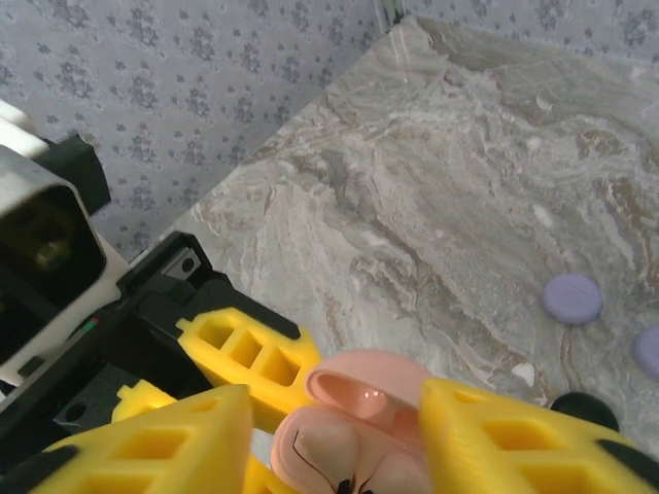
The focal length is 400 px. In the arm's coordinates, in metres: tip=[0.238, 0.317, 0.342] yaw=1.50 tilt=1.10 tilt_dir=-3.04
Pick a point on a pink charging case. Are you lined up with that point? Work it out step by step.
Pink charging case: at (367, 390)
Spot straight below the gripper: (357, 416)
Gap right in the image ~ 0.005 m
Gap up in the image ~ 0.005 m
Image right, in the arm's axes = (cos(yaw), sin(yaw)) = (cos(1.50), sin(1.50)) = (0.071, 0.997)
Image up, in the arm's axes = (-sin(yaw), cos(yaw)) = (-0.997, 0.071)
Move = gap right * image right + gap up * image up = 0.005 * (0.071, 0.997) + 0.005 * (-0.997, 0.071) = (-0.005, 0.005) m
Target = tip + move = (0.238, 0.317) + (-0.005, 0.005) = (0.233, 0.322) m
Length of the move = sqrt((-0.005)**2 + 0.005**2) = 0.007 m
Lined up (within 0.02 m)? 0.007 < 0.02, so yes
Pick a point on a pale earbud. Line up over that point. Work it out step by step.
Pale earbud: at (327, 447)
Spot straight below the gripper: (357, 416)
Gap right in the image ~ -0.007 m
Gap up in the image ~ -0.008 m
Image right, in the arm's axes = (cos(yaw), sin(yaw)) = (cos(1.50), sin(1.50)) = (0.071, 0.997)
Image up, in the arm's axes = (-sin(yaw), cos(yaw)) = (-0.997, 0.071)
Move = gap right * image right + gap up * image up = -0.007 * (0.071, 0.997) + (-0.008) * (-0.997, 0.071) = (0.007, -0.008) m
Target = tip + move = (0.238, 0.317) + (0.007, -0.008) = (0.245, 0.309) m
Length of the move = sqrt(0.007**2 + (-0.008)**2) = 0.011 m
Lined up to begin with (within 0.02 m)? 0.011 < 0.02, so yes
